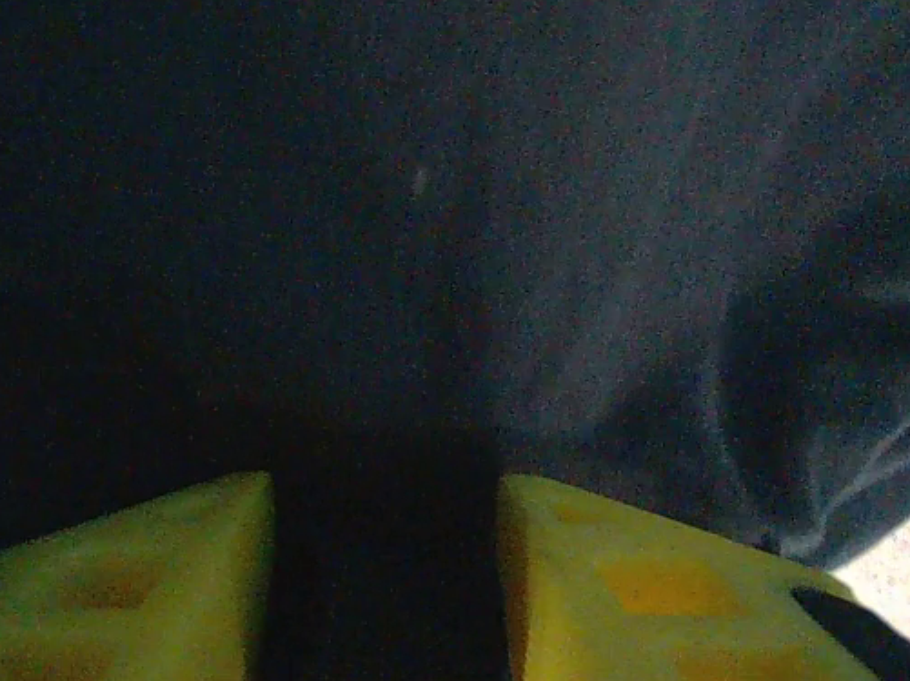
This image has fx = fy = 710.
The left-right offset of the black cloth at (244, 144) with respect to the end effector is 17 millimeters left.
Ignoring sideways offset, the black cloth at (244, 144) is ahead of the fingertips along the gripper's pointing direction by 14 millimeters.
In the wrist camera image, the vertical offset of the black cloth at (244, 144) from the gripper's pointing line is 46 millimeters up.
